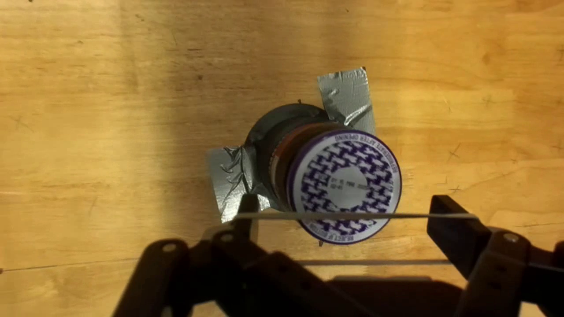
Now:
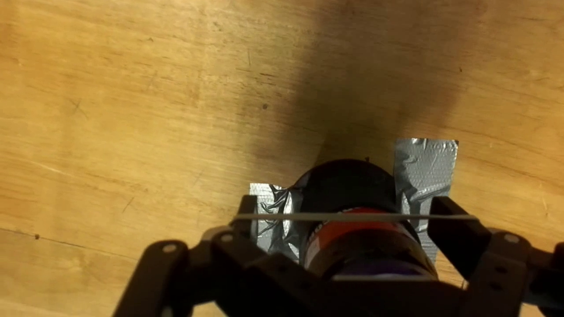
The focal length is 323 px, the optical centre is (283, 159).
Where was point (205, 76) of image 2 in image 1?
[139, 63]
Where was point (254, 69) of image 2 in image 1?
[181, 47]
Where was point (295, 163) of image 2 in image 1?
[240, 121]
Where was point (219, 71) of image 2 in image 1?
[150, 56]
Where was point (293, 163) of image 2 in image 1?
[238, 121]
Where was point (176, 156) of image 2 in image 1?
[130, 144]
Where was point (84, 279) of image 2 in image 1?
[63, 300]
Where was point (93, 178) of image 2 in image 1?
[51, 189]
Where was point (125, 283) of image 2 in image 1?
[108, 289]
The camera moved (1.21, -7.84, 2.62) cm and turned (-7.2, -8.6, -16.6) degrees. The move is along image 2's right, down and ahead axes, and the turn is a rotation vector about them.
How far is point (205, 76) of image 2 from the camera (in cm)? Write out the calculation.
Match in image 1: (139, 63)
Lens distortion: small
Corrected for the turn = (139, 63) rotated by (7.2, 8.6, 16.6) degrees = (226, -8)
Parallax in y = -8 - 76 = -84 px
Pixels from centre = -8 - 159 = -167 px
Depth = (focal length × move down - pixels from centre × move ahead) / parallax = (323 × (-7.84) - (-167) × 2.62) / (-84) = (-2532.32 - (-437.54)) / (-84) = -2094.78 / (-84) = 24.9 cm
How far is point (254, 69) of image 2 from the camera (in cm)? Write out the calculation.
Match in image 1: (181, 47)
Lens distortion: small
Corrected for the turn = (181, 47) rotated by (7.2, 8.6, 16.6) degrees = (270, -15)
Parallax in y = -15 - 69 = -84 px
Pixels from centre = -15 - 159 = -174 px
Depth = (focal length × move down - pixels from centre × move ahead) / parallax = (323 × (-7.84) - (-174) × 2.62) / (-84) = (-2532.32 - (-455.88)) / (-84) = -2076.44 / (-84) = 24.7 cm
